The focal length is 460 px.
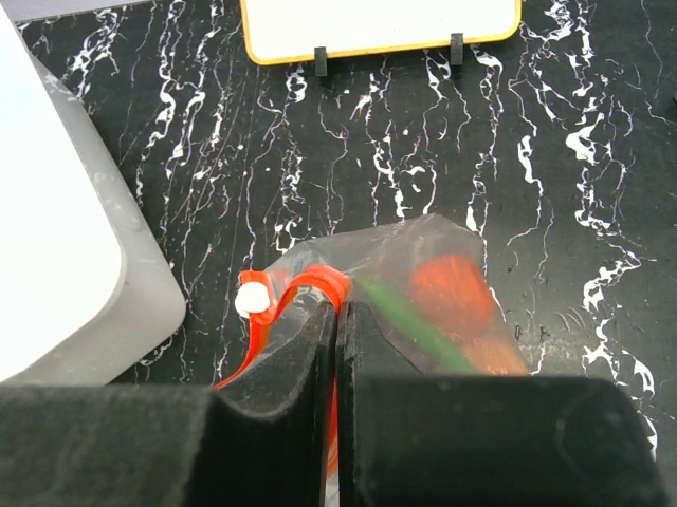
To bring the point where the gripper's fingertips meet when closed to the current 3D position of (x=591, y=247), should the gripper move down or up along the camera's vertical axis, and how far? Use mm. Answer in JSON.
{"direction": "up", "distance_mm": 24}

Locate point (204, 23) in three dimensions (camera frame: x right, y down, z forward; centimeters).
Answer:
(-17.5, -30.2, 61.1)

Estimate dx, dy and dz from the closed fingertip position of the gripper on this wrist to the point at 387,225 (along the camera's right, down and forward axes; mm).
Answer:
(48, -46, 295)

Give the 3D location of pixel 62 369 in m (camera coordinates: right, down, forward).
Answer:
(-0.217, 0.092, 0.372)

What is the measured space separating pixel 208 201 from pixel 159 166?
3.44 inches

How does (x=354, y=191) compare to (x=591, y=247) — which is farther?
(x=354, y=191)

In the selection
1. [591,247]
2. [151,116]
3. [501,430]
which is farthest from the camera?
[151,116]

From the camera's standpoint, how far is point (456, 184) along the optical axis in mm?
446

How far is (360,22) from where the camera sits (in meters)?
0.489

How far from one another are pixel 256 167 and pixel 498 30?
29.1 centimetres

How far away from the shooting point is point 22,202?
22.68 inches

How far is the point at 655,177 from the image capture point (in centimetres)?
39.9

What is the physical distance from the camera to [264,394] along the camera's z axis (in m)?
0.076

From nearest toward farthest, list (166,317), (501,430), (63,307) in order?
(501,430) < (166,317) < (63,307)

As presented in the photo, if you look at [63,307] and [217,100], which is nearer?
[63,307]

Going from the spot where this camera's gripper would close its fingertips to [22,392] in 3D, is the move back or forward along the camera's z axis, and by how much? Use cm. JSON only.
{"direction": "back", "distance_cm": 11.4}

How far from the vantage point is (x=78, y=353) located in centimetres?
36.7

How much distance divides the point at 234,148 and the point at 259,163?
0.133 ft

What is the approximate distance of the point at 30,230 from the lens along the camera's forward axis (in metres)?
0.558

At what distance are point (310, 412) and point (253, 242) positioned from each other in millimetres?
409

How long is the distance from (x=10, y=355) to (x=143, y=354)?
17.5 cm

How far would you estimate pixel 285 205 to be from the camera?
48.6cm

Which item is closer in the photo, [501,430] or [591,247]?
[501,430]

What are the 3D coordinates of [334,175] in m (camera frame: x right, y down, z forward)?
(-0.003, -0.081, 0.484)

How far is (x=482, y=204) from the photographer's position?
0.432 m

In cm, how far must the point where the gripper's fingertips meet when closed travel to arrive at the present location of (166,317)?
32.1

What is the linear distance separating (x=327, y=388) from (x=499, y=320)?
31.4 centimetres
